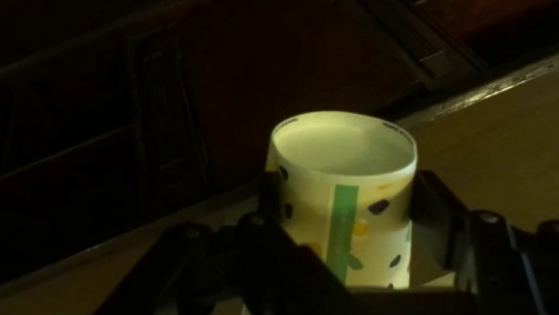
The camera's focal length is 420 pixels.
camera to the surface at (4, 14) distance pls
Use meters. ~0.377 m.
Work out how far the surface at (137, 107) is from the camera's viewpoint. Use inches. ~13.7 in.
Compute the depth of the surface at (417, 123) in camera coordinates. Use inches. ~10.1 in.
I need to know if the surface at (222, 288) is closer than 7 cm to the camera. No.
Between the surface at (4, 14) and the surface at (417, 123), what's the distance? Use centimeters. ~37.3 cm.
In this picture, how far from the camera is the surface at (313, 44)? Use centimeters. ~32.8 cm.
